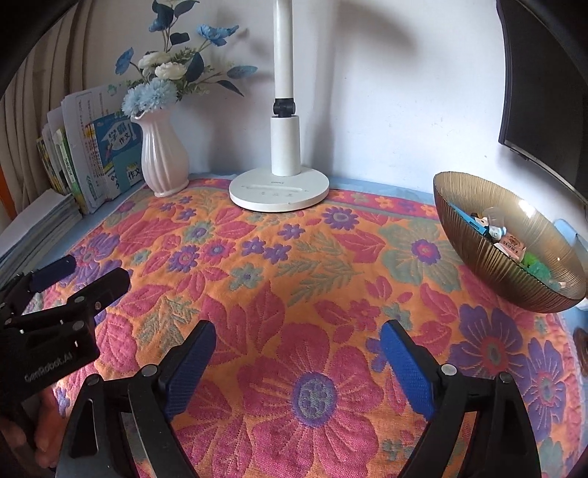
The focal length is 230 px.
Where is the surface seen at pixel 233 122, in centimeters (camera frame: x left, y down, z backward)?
(12.8, -28.2, -38.9)

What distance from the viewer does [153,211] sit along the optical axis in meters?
0.302

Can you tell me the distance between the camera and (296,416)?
116 millimetres

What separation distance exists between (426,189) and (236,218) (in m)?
0.370

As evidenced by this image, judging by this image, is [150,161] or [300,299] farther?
[150,161]

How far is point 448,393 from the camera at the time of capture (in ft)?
0.164

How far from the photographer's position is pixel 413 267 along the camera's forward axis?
21.5 centimetres

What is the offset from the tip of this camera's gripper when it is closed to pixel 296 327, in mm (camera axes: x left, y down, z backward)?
(1, 14, -38)

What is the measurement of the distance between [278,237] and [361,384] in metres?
0.176

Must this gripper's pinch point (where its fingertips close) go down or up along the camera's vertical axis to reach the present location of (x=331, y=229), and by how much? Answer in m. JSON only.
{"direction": "up", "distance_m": 0.073}

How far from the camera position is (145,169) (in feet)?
1.035

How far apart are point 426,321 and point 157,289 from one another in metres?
0.250

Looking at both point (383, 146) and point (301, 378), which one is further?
point (383, 146)

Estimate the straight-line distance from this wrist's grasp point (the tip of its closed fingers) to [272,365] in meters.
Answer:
0.042

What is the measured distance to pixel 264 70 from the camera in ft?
1.010

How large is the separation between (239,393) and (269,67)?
1.562 ft

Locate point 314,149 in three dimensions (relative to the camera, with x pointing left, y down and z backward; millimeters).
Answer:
(-35, -215, -401)

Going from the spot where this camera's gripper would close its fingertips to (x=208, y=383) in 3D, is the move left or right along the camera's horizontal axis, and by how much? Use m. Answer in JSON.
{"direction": "left", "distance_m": 0.061}

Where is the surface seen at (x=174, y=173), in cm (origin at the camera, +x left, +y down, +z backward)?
(21.7, -15.6, -34.2)

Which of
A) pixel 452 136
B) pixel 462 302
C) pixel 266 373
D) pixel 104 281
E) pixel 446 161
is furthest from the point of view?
pixel 446 161

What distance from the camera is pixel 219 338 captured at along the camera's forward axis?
0.157 meters

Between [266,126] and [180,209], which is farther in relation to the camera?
[266,126]

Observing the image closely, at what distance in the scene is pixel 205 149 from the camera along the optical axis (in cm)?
43.8

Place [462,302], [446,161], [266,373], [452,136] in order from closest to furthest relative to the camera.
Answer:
[266,373], [462,302], [452,136], [446,161]

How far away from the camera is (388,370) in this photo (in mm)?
137

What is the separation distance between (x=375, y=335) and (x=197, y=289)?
15.9 cm

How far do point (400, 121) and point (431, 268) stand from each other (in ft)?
0.938
